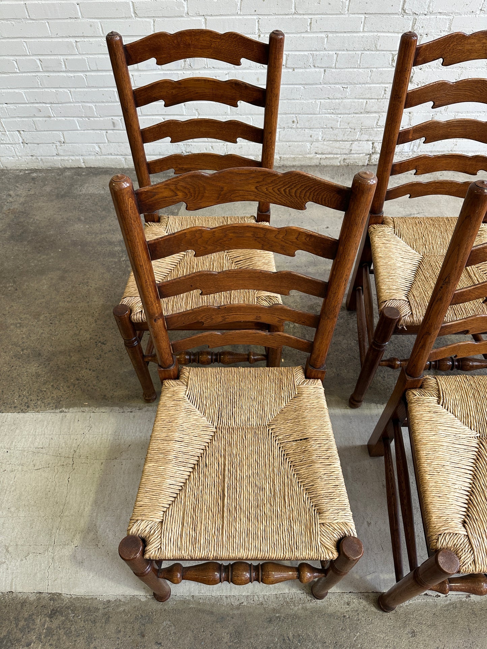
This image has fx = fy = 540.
Depth of the spot at pixel [267, 403] from the viewer?
A) 4.3 ft
B) 14.3 ft
C) 7.8 ft
A) 4.3 ft
depth of the chair back post @ [341, 268]
A) 7.0 ft
B) 3.7 ft
B) 3.7 ft
Does the spot at pixel [188, 238] appear closer to the camera than the spot at pixel [96, 498] in this picture?
A) No
B) Yes
B) Yes
From where this photo was taken, how far away is the spot at pixel [464, 91]?
A) 5.0 ft
B) 3.0 ft
C) 14.0 ft
D) 8.3 ft
A) 5.0 ft
Measure the straight-line distance from the spot at pixel [464, 91] to the chair back post @ [341, 268].
A) 4.2 ft
B) 2.6 ft
C) 6.8 ft
B) 2.6 ft
